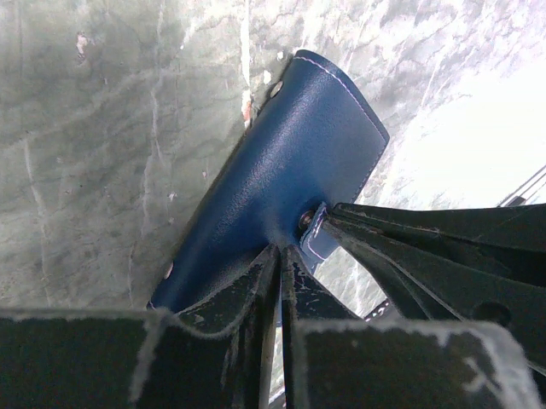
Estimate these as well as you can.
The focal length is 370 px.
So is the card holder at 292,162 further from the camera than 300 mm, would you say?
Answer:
No
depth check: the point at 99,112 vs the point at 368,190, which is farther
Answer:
The point at 368,190
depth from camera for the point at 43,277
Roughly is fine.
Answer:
107 mm
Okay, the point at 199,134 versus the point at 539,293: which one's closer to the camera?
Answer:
The point at 539,293
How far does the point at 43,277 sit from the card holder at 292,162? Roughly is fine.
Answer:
86 mm
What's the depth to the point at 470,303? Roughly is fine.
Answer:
95 mm
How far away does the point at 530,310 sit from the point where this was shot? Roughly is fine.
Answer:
83 mm
